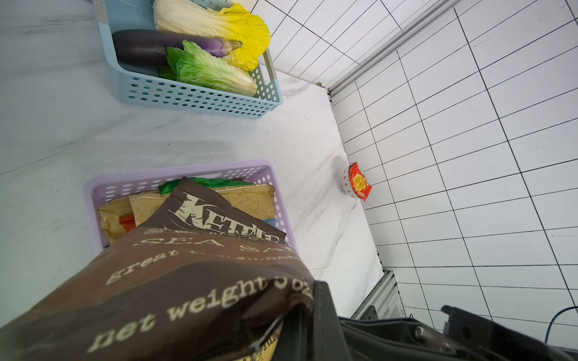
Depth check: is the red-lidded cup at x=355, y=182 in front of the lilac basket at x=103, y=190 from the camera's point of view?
no
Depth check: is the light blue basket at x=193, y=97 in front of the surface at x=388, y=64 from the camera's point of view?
yes
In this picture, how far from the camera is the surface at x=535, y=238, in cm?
50.7 centimetres
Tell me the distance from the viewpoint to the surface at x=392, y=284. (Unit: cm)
74.1 centimetres
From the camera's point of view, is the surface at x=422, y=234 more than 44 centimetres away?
yes
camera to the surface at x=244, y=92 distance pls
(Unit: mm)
414 millimetres
